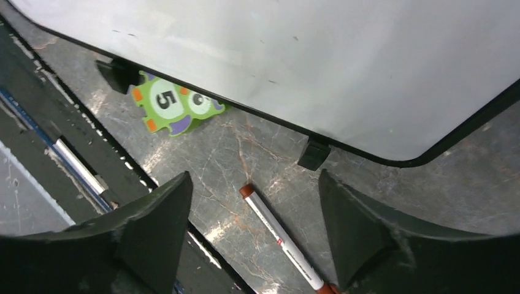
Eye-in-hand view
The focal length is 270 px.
Compute the lateral displacement of the marker from the center of the fingertips. [mm] Reply in plain English.
Roughly 28 mm to the right.

